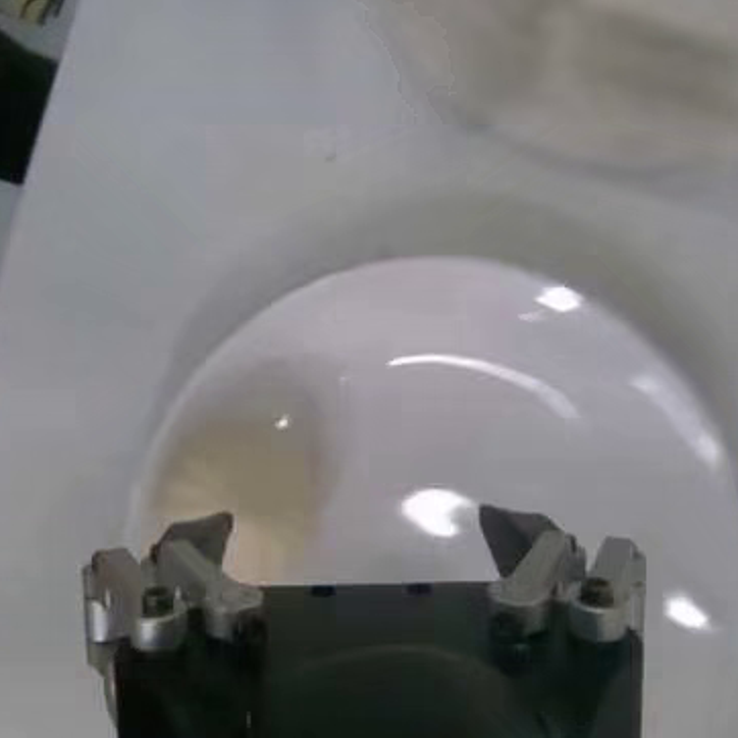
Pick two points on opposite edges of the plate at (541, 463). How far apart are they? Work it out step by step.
True size ≈ 28.4 cm
Edge pixels: (185, 387), (737, 489)
Size in pixels = √((737 − 185)² + (489 − 387)²) = 561 px
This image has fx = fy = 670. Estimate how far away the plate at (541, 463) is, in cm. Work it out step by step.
Distance from the camera = focal length × true size ÷ size in pixels = 670 × 28.4 ÷ 561 = 33.9 cm
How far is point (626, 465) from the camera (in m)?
0.354
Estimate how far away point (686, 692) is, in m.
0.347
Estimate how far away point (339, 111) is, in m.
0.372
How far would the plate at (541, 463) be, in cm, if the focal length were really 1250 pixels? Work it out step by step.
Distance from the camera = focal length × true size ÷ size in pixels = 1250 × 28.4 ÷ 561 = 63.3 cm
